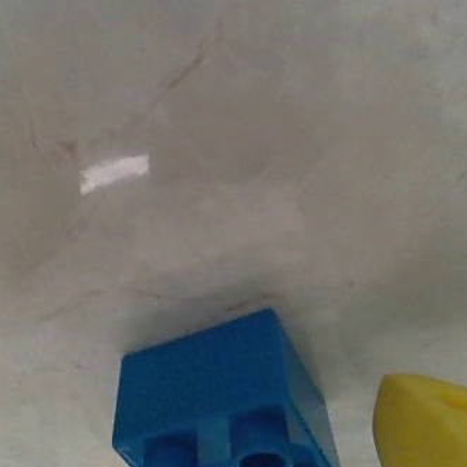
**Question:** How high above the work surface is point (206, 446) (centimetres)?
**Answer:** about 1.8 centimetres

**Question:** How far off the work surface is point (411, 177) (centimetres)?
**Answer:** about 0.0 centimetres

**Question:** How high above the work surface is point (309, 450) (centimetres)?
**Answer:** about 1.9 centimetres

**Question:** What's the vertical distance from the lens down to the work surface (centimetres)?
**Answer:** about 7.4 centimetres

